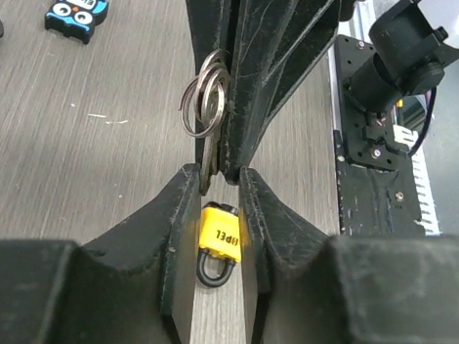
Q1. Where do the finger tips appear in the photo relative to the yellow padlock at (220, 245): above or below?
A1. above

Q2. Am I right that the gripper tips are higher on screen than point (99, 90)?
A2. no

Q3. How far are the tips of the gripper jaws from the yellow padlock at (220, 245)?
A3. 9.1 inches

